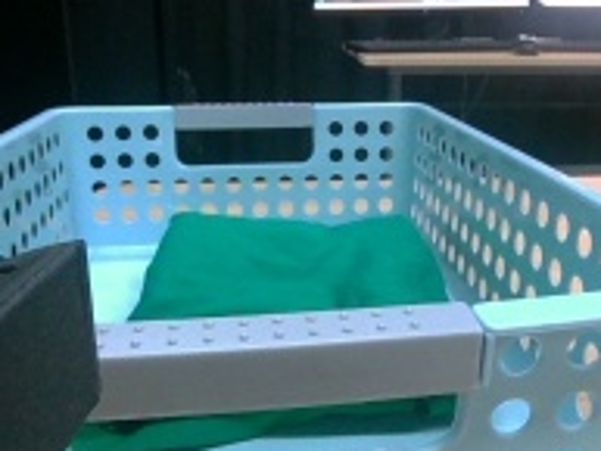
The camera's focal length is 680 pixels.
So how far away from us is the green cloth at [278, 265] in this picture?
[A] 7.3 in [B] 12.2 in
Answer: [B] 12.2 in
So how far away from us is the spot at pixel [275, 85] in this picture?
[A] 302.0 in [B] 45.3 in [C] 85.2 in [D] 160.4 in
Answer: [C] 85.2 in
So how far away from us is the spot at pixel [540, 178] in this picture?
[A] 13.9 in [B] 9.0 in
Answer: [B] 9.0 in
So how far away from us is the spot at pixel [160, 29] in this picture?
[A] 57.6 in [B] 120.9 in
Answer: [A] 57.6 in
